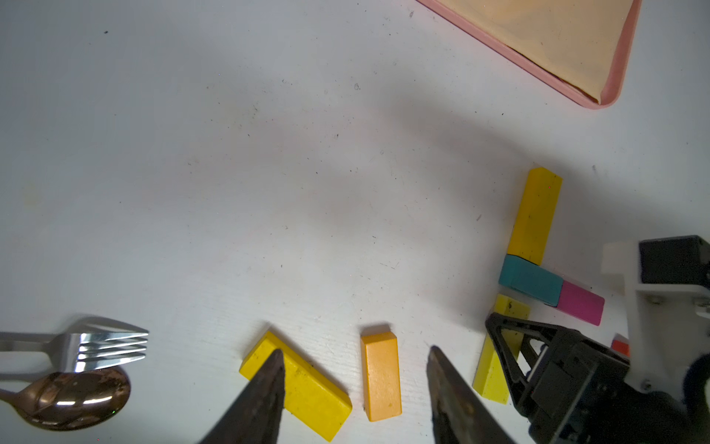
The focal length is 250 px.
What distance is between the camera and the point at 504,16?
0.832ft

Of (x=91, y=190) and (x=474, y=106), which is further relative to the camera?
(x=474, y=106)

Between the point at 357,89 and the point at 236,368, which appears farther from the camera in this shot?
the point at 357,89

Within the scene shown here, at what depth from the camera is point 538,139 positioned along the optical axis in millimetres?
269

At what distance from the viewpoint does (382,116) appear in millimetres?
231

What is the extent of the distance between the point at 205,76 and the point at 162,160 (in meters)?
0.072

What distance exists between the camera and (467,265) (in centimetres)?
24.4

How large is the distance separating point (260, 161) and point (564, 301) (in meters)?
0.317

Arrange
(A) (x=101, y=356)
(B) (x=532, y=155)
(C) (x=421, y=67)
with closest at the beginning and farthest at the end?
(A) (x=101, y=356), (C) (x=421, y=67), (B) (x=532, y=155)

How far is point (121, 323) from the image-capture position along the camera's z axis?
0.180 metres

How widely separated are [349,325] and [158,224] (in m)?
0.168

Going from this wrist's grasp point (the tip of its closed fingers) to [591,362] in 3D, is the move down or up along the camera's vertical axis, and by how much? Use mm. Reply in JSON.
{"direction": "down", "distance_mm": 24}

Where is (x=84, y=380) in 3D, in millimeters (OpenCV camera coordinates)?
(-185, 105, 170)

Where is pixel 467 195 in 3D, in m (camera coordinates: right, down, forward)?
(0.113, -0.021, 0.247)

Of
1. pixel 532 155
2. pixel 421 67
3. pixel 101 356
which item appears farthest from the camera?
pixel 532 155

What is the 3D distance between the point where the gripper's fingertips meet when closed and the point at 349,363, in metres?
0.138

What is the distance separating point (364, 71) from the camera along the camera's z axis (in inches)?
9.01

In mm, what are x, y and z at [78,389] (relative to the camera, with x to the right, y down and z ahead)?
(-188, 109, 169)

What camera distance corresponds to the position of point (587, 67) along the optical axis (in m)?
0.271

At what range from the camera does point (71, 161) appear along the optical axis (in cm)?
17.8

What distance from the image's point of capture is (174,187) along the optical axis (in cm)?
19.1

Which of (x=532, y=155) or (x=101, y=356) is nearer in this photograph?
(x=101, y=356)

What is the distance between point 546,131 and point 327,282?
27.9cm

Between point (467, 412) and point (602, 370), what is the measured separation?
5.04 inches

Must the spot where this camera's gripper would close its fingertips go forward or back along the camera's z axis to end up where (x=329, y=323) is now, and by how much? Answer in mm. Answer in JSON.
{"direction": "forward", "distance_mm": 117}

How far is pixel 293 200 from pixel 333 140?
6.1cm

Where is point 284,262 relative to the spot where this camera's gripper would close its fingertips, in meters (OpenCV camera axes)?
(-0.057, -0.016, 0.111)
